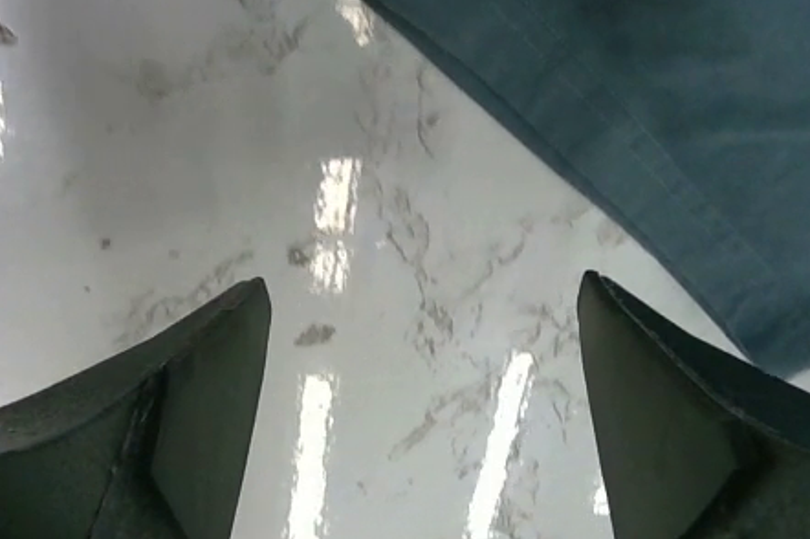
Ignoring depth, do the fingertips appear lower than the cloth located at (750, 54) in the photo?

Yep.

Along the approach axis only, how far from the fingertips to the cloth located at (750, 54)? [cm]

Approximately 5.6 cm.

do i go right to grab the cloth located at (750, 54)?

Yep.

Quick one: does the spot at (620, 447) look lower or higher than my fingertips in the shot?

Lower.

